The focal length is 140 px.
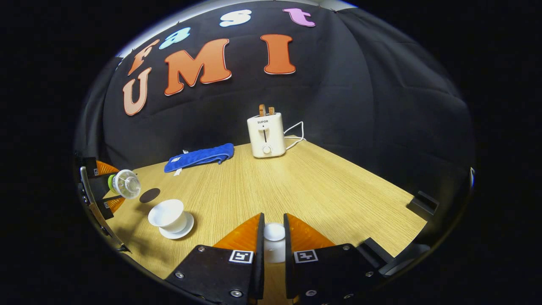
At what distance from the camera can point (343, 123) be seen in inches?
28.81

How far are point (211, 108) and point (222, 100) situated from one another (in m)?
0.08

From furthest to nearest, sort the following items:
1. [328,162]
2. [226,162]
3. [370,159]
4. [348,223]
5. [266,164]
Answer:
[370,159], [226,162], [266,164], [328,162], [348,223]

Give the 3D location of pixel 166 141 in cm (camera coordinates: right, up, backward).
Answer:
(-61.5, 10.0, -61.9)

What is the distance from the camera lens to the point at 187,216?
20.5cm

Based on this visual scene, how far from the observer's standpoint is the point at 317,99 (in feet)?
2.48

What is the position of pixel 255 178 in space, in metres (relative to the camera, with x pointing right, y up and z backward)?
(-0.045, -0.072, -0.383)

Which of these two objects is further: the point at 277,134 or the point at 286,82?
the point at 286,82

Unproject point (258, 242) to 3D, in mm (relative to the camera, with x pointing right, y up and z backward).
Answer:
(-10, -71, -80)

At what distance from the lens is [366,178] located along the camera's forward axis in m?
0.28

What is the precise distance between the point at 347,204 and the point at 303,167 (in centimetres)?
21.1

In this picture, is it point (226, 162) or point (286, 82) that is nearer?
point (226, 162)

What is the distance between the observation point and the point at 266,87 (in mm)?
654

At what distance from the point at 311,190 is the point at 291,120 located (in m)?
0.60

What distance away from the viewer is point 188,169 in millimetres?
524

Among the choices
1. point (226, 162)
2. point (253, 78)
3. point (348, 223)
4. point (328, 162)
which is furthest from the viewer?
point (253, 78)

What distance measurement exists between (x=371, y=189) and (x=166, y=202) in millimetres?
420

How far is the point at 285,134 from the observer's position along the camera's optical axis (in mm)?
827

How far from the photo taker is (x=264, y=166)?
1.512 feet

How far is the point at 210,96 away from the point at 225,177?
49.9cm

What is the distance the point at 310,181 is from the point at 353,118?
63.7 cm

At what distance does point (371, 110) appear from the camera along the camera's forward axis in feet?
2.01

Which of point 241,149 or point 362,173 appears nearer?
point 362,173
